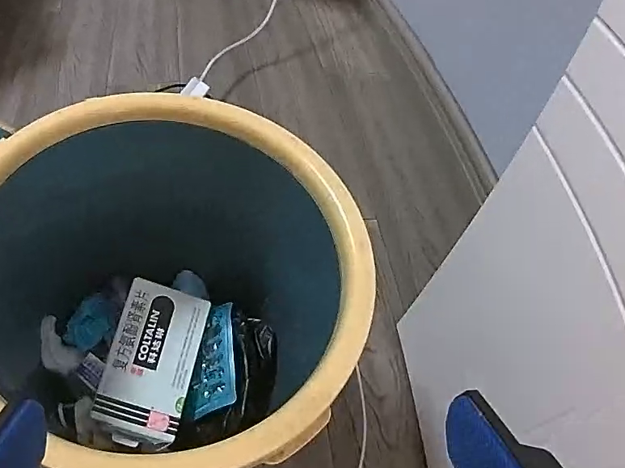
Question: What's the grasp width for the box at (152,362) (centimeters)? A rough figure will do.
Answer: 7 centimeters

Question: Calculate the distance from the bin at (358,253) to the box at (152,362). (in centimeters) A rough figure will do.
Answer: 20 centimeters

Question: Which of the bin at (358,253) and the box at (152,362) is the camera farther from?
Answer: the box

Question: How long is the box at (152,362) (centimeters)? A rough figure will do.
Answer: 13 centimeters

